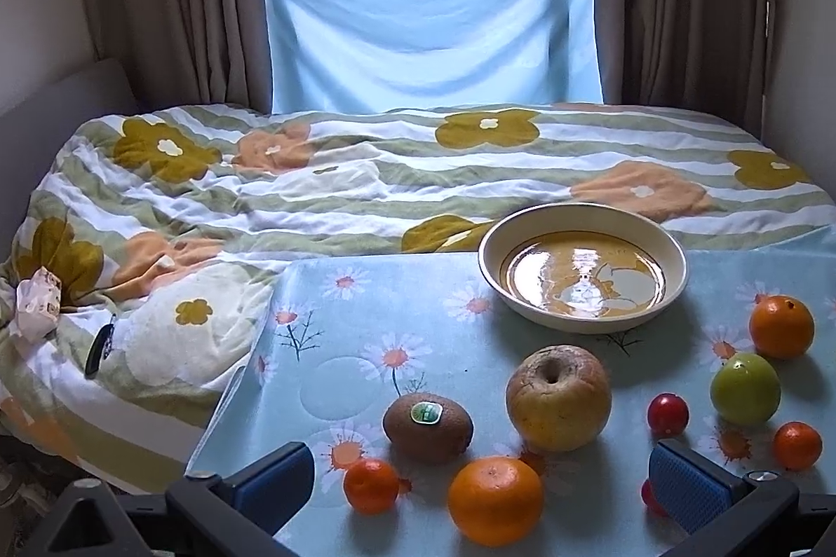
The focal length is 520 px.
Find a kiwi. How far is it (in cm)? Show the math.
Location: (428, 428)
Edge pixels: (383, 417), (471, 439)
Size in the image = √((471 − 383)² + (439 − 417)²) = 91 px
True size ≈ 6.3 cm
Distance = focal length × true size / size in the image = 520 × 6.3 / 91 = 36.0 cm
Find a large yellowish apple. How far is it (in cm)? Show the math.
Location: (557, 396)
Edge pixels: (512, 422), (606, 375)
Size in the image = √((606 − 512)² + (422 − 375)²) = 105 px
True size ≈ 6.9 cm
Distance = focal length × true size / size in the image = 520 × 6.9 / 105 = 34.2 cm
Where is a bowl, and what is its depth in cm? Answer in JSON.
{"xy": [572, 267], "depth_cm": 51.8}
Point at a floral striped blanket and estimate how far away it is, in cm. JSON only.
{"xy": [167, 222], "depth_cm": 103.0}
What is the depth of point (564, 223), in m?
0.563
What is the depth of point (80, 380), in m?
0.707
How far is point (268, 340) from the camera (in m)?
0.460
